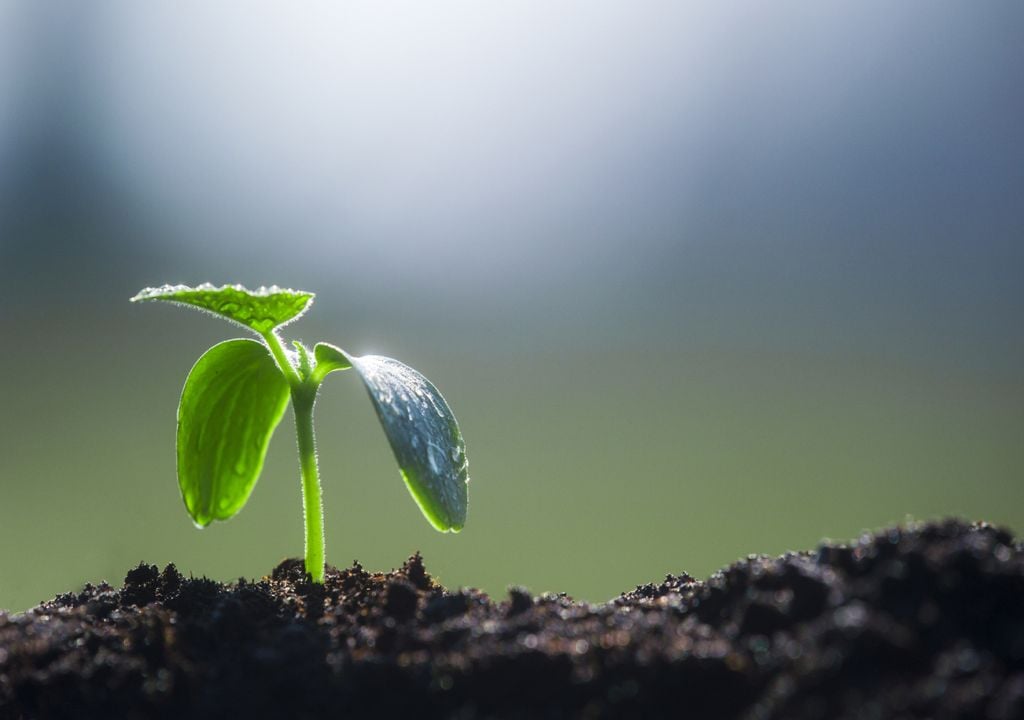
Question: Looking at this picture, how long is the cotyledon leaf @ (414, 433), in centimeters? Just the number.
Answer: 4.4

Question: Q: distance between the plant stem @ (304, 456) and the green sprout @ (260, 404), in centimeters? Just the number.
Answer: 1.8

Question: What is the depth value of the green sprout @ (260, 404), in centimeters? Just the number.
Answer: 29.5

Question: Which would be longer on a tape measure, the plant stem @ (304, 456) or the green sprout @ (260, 404)?
Answer: green sprout

